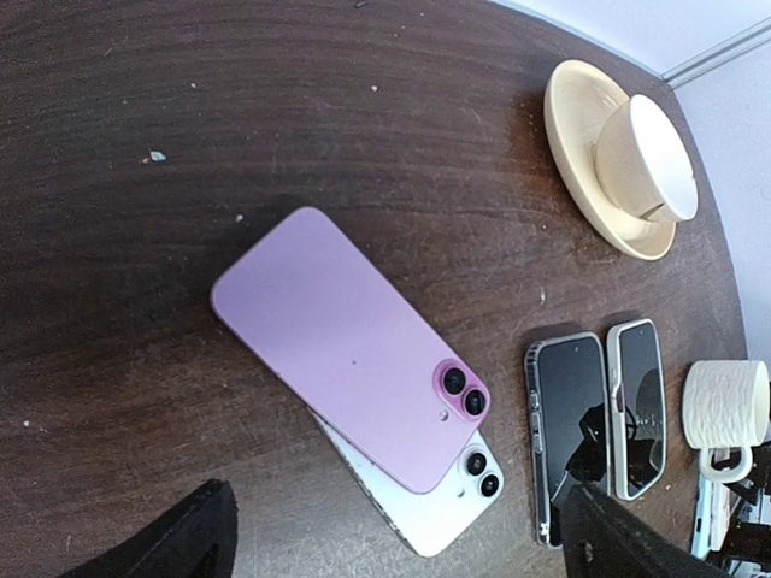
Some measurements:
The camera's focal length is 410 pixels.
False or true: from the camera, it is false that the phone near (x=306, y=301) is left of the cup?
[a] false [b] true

a

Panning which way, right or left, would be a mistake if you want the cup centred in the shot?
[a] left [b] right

a

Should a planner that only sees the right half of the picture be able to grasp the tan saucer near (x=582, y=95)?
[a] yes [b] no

a

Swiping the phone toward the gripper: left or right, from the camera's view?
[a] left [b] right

b

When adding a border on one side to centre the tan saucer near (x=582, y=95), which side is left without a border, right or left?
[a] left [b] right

a

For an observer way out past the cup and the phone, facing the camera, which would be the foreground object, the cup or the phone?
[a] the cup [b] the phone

a

